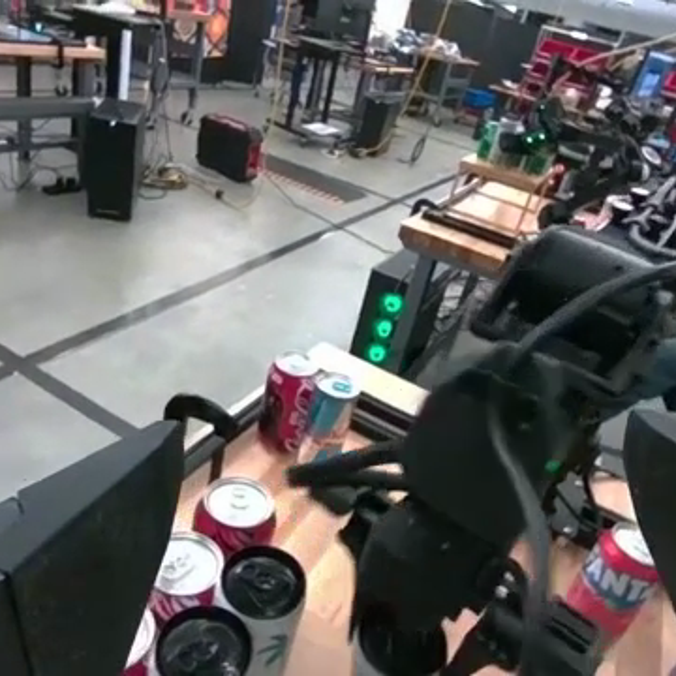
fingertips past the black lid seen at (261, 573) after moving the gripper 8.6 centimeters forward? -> no
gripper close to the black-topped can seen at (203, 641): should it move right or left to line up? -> left
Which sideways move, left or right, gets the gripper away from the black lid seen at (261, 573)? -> right
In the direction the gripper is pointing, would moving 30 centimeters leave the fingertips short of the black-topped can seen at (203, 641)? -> no
